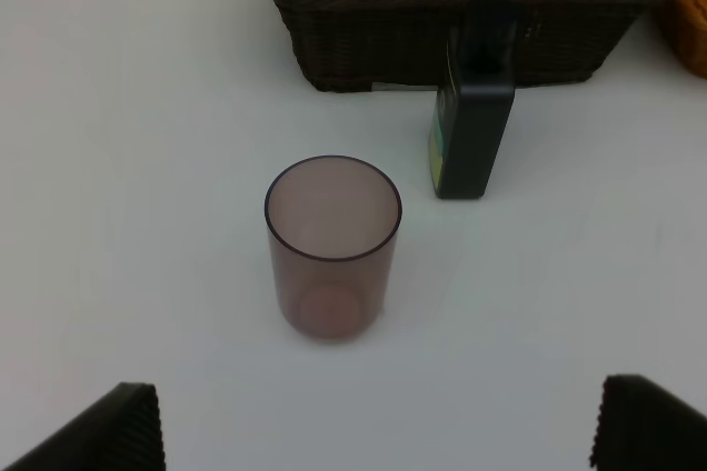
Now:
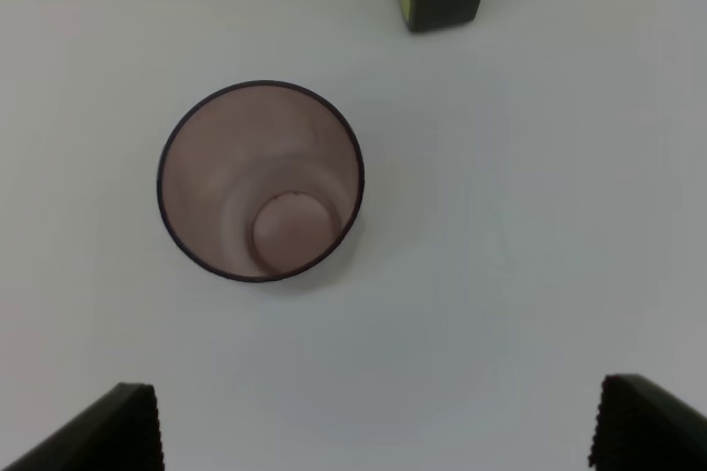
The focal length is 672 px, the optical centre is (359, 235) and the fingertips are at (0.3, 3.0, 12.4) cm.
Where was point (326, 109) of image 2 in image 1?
[390, 187]
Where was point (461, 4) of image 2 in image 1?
[475, 179]
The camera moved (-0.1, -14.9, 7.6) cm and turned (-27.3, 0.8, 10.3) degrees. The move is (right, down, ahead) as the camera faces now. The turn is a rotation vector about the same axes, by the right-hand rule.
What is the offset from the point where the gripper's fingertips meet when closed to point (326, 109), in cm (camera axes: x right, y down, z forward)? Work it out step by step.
Same point in image 1: (390, 187)
Lens distortion: small
Corrected for the turn = (390, 187) rotated by (27.3, -0.8, -10.3) degrees = (342, -178)
Disparity in y = -178 - 109 = -287 px
Pixels from centre = -178 - 235 = -413 px
Depth = (focal length · move down - pixels from centre · move ahead) / disparity = (672 · (-14.9) - (-413) · 7.6) / (-287) = (-10012.8 - (-3138.8)) / (-287) = -6874 / (-287) = 24.0 cm
Right of the camera = (x - centre x) · depth / focal length = (326 - 359) · 24.0 / 672 = -1.2 cm
Down from the camera = (y - centre y) · depth / focal length = (109 - 235) · 24.0 / 672 = -4.5 cm
Offset = (right, down, depth) - fingertips = (-1.2, -4.5, 24.0) - (0.3, 3.0, 12.4) = (-1.5, -7.5, 11.6) cm
Is that point where the fingertips would close? no
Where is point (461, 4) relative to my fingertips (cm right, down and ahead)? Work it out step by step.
Same point in image 1: (475, 179)
Lens distortion: small
Corrected for the turn = (475, 179) rotated by (27.3, -0.8, -10.3) degrees = (439, -208)
Disparity in y = -208 - 4 = -212 px
Pixels from centre = -208 - 235 = -443 px
Depth = (focal length · move down - pixels from centre · move ahead) / disparity = (672 · (-14.9) - (-443) · 7.6) / (-212) = (-10012.8 - (-3366.8)) / (-212) = -6646 / (-212) = 31.3 cm
Right of the camera = (x - centre x) · depth / focal length = (461 - 359) · 31.3 / 672 = 4.8 cm
Down from the camera = (y - centre y) · depth / focal length = (4 - 235) · 31.3 / 672 = -10.8 cm
Offset = (right, down, depth) - fingertips = (4.8, -10.8, 31.3) - (0.3, 3.0, 12.4) = (4.5, -13.8, 18.9) cm
Is that point where the fingertips would close? no
